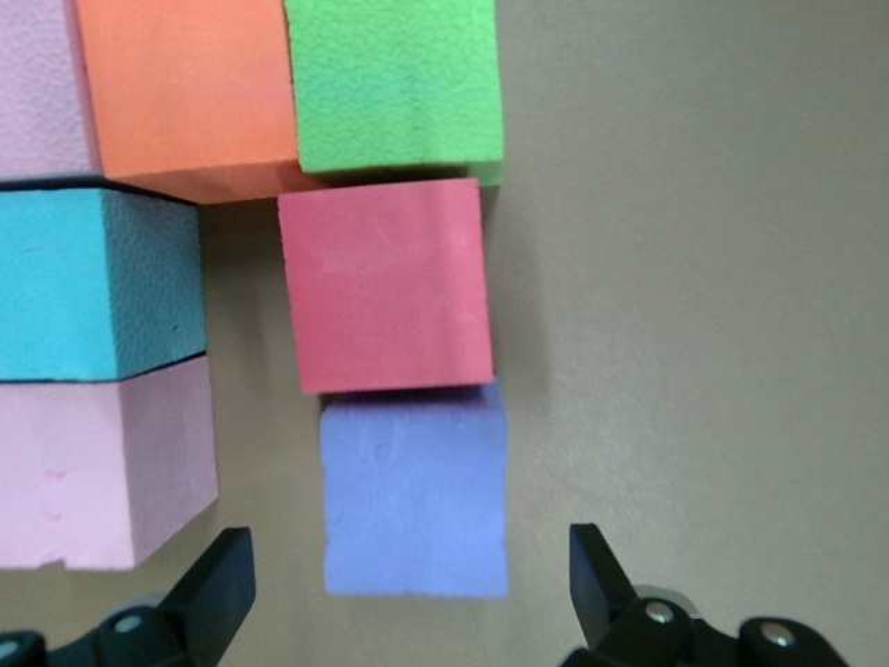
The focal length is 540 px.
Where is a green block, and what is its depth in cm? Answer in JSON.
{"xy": [396, 77], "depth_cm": 14.7}
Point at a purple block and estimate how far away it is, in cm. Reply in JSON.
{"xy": [414, 459], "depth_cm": 16.6}
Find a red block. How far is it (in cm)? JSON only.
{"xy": [384, 257], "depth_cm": 15.3}
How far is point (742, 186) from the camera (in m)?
0.206
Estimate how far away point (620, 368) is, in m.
0.217
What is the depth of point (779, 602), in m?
0.228
